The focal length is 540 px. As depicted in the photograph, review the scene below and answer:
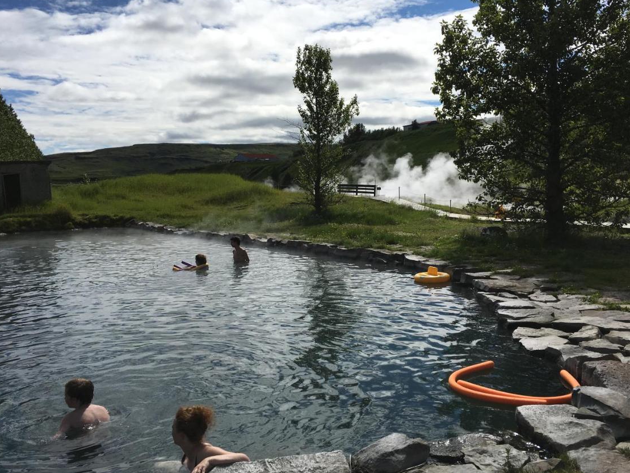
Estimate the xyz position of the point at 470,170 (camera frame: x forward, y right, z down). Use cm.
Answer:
(1641, 478, -203)

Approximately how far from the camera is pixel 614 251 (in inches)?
535

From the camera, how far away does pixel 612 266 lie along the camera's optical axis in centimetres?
1172

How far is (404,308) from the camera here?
10262 mm

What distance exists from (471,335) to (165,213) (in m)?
26.5

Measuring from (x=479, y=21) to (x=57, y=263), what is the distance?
14.9m

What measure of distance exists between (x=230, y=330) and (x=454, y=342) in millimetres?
3650

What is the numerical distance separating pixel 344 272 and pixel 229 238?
8837mm

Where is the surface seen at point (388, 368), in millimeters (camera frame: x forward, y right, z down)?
(7150, 975, 1743)

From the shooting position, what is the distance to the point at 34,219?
29.1 m

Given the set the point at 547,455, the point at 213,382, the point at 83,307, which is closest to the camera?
the point at 547,455

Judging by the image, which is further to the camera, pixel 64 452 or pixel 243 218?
pixel 243 218

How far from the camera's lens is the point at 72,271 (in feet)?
50.1

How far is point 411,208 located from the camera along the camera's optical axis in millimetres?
28630

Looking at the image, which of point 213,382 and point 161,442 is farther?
point 213,382

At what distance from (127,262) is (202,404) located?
1145 centimetres

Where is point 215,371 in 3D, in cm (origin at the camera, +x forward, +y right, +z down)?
(723, -132, 179)

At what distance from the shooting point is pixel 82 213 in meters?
31.8

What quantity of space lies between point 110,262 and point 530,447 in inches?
581

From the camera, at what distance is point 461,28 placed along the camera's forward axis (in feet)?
52.3

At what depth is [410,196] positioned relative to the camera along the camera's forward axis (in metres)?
42.6

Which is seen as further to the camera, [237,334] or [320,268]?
[320,268]

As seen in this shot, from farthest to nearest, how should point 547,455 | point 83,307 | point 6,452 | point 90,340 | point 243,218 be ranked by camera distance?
1. point 243,218
2. point 83,307
3. point 90,340
4. point 6,452
5. point 547,455
